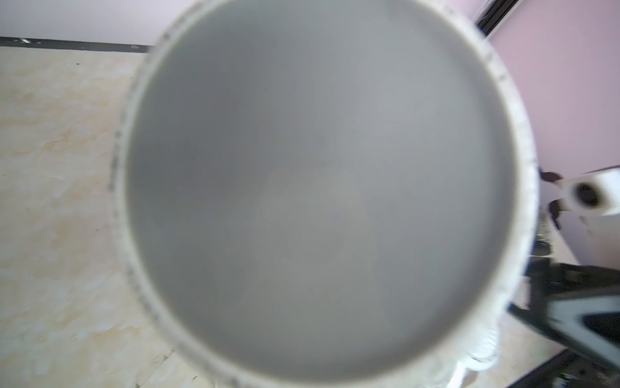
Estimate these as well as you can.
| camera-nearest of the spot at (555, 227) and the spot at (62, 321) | The spot at (62, 321). |
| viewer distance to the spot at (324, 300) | 86 mm. |
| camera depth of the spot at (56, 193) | 311 mm. |
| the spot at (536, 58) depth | 569 mm. |
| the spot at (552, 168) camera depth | 569 mm. |
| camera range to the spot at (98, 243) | 298 mm. |
